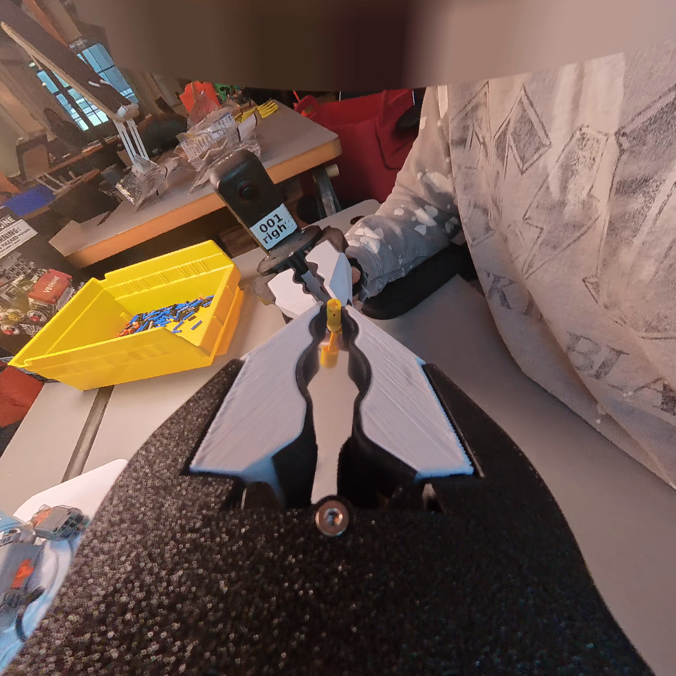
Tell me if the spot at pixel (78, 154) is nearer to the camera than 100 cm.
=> No.
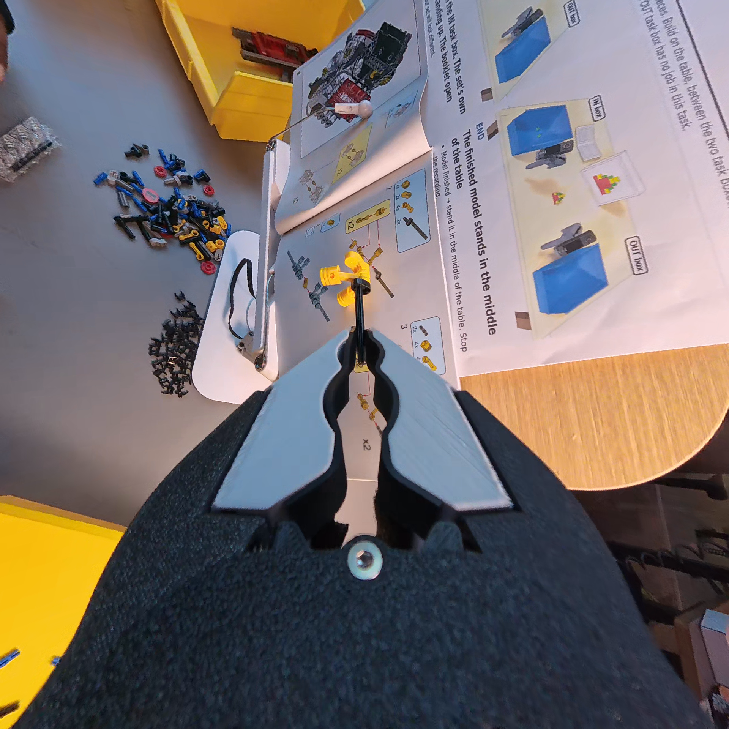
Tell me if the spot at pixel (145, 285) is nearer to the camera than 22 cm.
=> No.
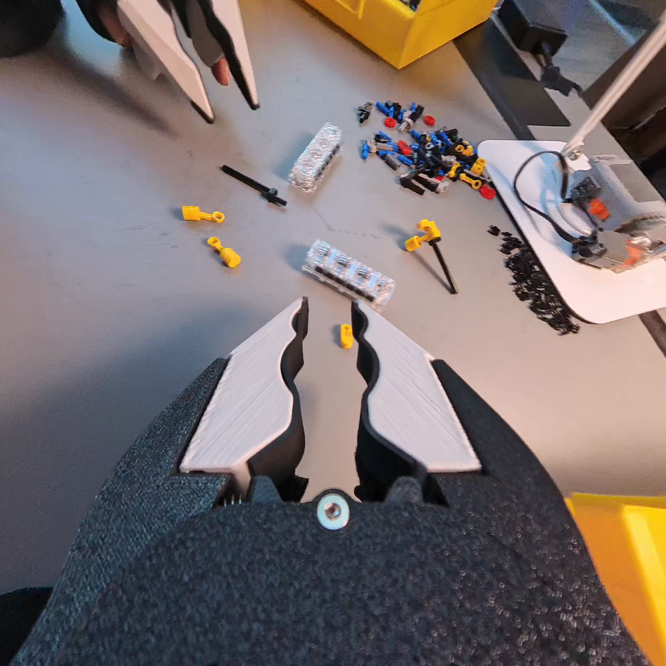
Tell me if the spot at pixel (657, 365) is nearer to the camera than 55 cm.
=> Yes.
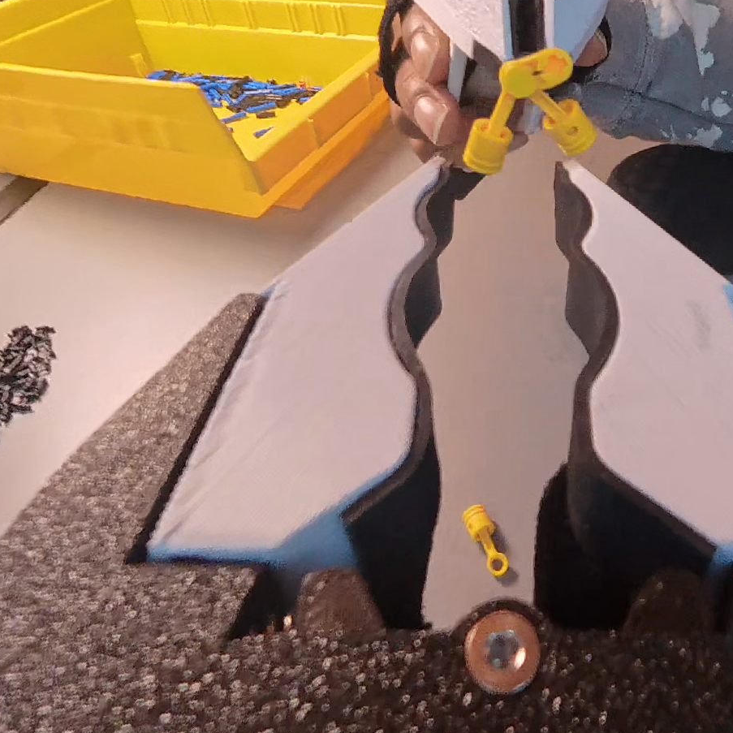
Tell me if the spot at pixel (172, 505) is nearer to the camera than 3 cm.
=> No.
